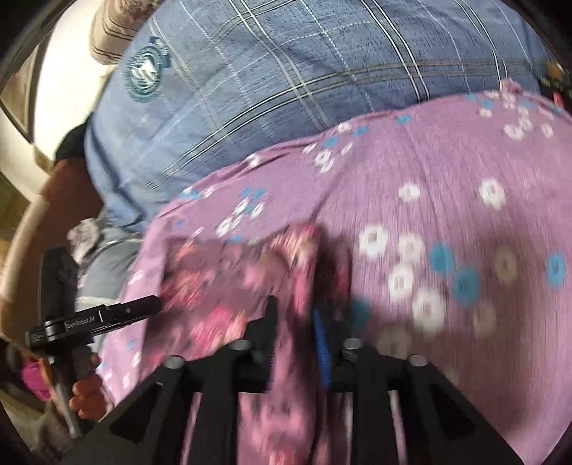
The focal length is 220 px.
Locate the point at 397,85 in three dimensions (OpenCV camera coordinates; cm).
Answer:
(13.1, -19.1, 19.0)

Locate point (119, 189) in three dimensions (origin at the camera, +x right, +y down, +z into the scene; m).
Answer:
(-0.485, -0.157, 0.479)

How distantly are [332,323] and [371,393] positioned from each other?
43 mm

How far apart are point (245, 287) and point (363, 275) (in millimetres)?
82

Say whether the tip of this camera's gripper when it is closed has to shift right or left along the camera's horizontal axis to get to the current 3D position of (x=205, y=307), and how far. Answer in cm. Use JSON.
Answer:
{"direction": "left", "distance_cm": 6.9}

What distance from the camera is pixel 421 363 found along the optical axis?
6.3 cm

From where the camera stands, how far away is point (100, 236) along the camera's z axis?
1.718 feet

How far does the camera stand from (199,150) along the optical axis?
13.77 inches

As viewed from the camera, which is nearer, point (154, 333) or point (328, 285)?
point (328, 285)

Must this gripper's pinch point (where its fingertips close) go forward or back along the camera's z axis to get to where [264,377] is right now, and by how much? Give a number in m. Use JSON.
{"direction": "back", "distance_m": 0.061}

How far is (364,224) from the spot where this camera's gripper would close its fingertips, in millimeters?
84

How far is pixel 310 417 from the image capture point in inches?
3.47

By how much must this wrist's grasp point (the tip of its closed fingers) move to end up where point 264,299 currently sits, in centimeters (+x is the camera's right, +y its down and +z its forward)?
(-1.6, -0.1, 0.6)

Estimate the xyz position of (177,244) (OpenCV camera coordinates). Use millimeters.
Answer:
(-130, 0, 234)

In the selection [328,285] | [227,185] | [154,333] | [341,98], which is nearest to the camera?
[328,285]

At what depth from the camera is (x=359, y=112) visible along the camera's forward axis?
236 mm

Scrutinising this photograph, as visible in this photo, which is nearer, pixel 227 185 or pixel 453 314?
pixel 453 314

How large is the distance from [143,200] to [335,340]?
0.581 meters

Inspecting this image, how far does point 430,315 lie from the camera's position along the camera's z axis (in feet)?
0.334

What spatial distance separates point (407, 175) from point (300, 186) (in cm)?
11.5

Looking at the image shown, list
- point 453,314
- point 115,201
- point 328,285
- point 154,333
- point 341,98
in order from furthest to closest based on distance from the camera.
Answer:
1. point 115,201
2. point 341,98
3. point 154,333
4. point 328,285
5. point 453,314

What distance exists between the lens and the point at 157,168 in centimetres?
40.0

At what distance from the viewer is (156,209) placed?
48.0 centimetres

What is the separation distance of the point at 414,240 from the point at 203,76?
365mm

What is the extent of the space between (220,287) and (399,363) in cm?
13.8

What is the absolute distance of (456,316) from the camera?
0.092 m

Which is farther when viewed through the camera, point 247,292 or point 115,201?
point 115,201
